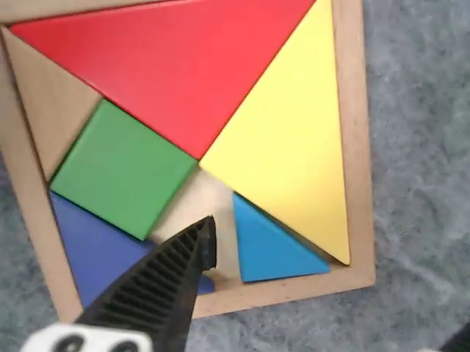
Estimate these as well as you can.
The depth of the red triangle @ (177, 73) is 11.7 centimeters.
The yellow triangle @ (294, 147) and the green square @ (121, 169) sit about 6.4 centimeters from each other.
The physical width of the green square comes out to 3.9 centimeters.
